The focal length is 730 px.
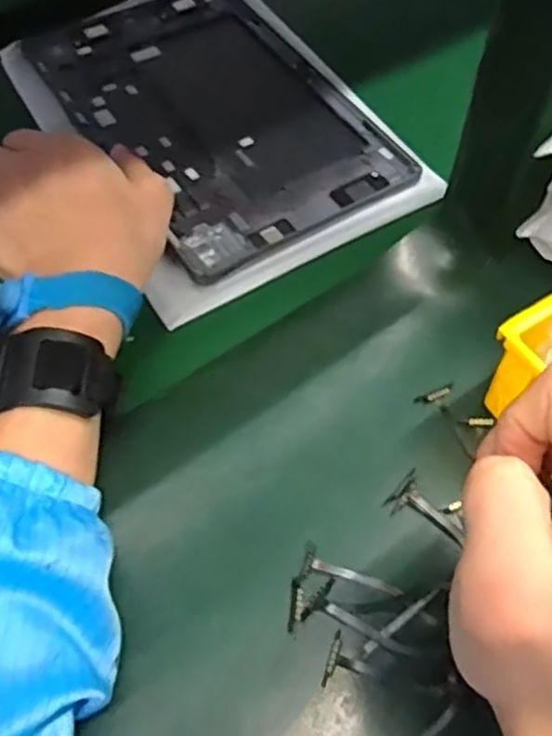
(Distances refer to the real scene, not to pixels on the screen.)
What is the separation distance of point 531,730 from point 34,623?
16.9cm

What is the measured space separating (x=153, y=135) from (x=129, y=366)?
180 millimetres

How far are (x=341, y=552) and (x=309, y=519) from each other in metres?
0.020

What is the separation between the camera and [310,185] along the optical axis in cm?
44.7

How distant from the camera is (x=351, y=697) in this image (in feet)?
1.010

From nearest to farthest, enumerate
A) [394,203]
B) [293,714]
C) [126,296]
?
[293,714] < [126,296] < [394,203]

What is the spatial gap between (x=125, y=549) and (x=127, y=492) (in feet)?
0.083

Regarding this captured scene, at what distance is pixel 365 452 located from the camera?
1.160 feet

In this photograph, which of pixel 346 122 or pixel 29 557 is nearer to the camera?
pixel 29 557

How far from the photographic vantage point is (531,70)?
307 millimetres

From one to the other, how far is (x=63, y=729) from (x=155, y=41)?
44.3 centimetres

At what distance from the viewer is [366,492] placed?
1.127 feet

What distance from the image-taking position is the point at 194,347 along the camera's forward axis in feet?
1.271

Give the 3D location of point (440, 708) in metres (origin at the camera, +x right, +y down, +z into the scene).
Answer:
(0.067, 0.136, 0.305)

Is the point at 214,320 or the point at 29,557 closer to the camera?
the point at 29,557

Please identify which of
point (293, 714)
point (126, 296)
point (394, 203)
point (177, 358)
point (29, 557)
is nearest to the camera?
point (29, 557)

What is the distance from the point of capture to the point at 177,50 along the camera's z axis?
0.519 metres

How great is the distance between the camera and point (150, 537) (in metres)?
0.329

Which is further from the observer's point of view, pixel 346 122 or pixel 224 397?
pixel 346 122

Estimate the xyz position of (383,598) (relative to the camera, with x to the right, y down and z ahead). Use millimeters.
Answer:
(47, 98, 323)

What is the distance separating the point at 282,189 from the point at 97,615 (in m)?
0.264

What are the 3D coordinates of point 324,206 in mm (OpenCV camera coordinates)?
(30, -100, 440)

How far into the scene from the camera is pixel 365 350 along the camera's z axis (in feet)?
1.262
